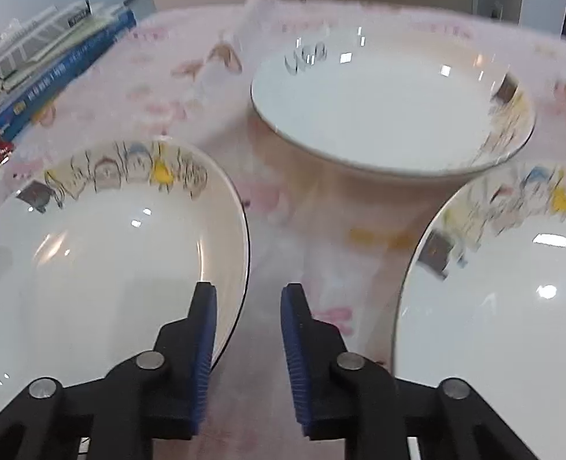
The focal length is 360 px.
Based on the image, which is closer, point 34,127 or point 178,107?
point 178,107

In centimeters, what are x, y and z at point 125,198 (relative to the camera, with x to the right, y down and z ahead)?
(-10.7, -2.1, 22.4)

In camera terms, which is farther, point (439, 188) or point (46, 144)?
point (46, 144)

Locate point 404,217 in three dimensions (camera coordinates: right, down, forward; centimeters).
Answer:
(7.1, -0.6, 19.8)

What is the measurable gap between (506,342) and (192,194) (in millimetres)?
193

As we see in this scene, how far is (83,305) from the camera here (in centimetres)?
18.4

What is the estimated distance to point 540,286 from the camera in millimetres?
152

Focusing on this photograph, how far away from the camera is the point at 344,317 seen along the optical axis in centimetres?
16.9

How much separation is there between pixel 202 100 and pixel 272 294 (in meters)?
0.181

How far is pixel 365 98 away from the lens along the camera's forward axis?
26.7cm

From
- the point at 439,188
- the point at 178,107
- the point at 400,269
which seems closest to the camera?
the point at 400,269

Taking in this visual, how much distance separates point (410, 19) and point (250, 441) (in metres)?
0.438

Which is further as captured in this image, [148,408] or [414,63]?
[414,63]

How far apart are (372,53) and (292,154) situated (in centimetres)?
15.5

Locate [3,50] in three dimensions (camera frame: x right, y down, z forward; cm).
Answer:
(-39.1, -25.0, 33.6)

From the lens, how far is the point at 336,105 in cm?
26.6

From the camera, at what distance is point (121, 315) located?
181 mm

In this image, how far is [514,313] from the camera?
5.84 inches

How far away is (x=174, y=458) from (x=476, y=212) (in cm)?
18.9

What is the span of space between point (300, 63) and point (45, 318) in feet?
0.898

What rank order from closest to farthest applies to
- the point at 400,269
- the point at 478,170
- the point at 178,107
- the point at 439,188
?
the point at 478,170 < the point at 400,269 < the point at 439,188 < the point at 178,107

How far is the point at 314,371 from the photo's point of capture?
0.081 m

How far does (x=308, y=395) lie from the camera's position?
7.4 centimetres
